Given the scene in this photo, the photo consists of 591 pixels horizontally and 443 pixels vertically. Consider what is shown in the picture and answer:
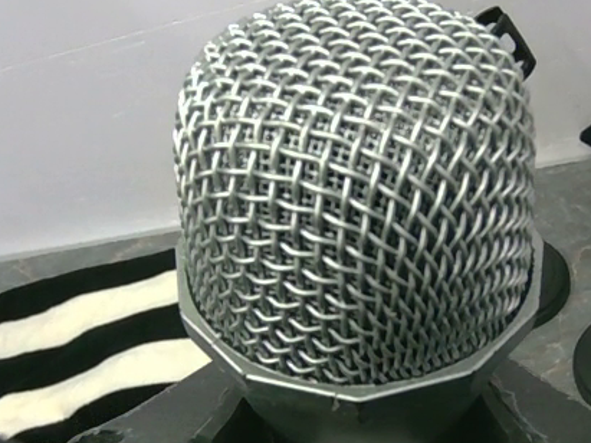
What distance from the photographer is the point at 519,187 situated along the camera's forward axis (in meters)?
0.07

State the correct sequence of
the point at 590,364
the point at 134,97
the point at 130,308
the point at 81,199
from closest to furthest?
the point at 590,364, the point at 130,308, the point at 134,97, the point at 81,199

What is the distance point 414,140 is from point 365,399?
0.03 metres

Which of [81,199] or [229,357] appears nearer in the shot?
[229,357]

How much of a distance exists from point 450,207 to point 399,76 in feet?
0.05

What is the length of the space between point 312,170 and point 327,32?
1.9 cm

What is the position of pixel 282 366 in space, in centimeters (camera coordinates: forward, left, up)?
(7.6, 0.1, -1.8)

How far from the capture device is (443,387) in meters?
0.08

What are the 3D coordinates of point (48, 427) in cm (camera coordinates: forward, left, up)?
(58.6, 22.2, -18.8)

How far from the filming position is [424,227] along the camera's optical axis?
0.07m

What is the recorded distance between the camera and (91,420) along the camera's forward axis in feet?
1.83

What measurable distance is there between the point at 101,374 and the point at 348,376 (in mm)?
573

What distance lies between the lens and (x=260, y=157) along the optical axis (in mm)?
70

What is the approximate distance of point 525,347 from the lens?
0.49m

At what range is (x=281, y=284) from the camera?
2.86 inches

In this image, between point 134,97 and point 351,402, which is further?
point 134,97

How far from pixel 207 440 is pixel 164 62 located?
0.67 meters

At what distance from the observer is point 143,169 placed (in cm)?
80.1

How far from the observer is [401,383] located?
74mm

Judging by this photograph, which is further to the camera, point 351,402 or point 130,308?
point 130,308

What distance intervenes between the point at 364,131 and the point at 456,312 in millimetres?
25

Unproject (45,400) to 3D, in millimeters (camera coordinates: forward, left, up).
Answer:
(616, 236, -171)

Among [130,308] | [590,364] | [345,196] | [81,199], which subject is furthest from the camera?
[81,199]
